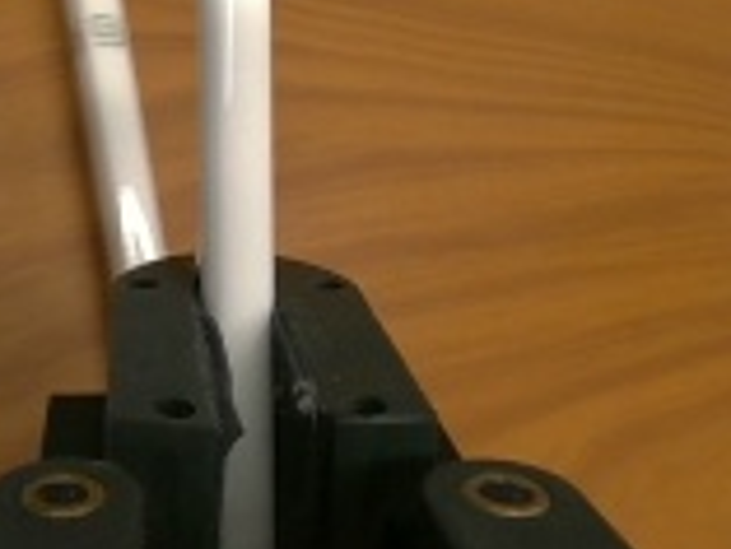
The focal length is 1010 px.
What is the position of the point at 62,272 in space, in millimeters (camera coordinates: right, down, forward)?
(-38, 0, 124)

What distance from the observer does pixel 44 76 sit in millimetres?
133

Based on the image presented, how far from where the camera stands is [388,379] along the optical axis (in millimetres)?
87

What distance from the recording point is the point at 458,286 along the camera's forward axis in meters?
0.158

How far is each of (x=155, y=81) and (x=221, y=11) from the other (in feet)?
0.159

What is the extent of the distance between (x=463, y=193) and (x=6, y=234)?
0.243 ft

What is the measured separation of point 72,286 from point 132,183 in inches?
0.63

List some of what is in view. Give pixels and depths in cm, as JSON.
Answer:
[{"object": "white chopstick", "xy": [239, 90], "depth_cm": 9.7}, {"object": "tray", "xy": [686, 253], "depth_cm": 18.8}]

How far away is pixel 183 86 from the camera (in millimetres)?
145

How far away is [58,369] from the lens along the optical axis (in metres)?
0.119

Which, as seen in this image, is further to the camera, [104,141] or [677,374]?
[677,374]

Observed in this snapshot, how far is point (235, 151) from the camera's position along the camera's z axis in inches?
3.82

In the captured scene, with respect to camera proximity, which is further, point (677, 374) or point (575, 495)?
point (677, 374)

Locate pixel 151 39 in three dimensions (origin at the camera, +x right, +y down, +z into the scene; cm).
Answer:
(-3.1, -3.4, 14.5)

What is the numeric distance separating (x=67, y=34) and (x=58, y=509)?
3.43 inches

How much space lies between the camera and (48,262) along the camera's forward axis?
0.405 ft

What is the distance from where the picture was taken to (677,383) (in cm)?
17.4

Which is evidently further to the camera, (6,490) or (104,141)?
(104,141)
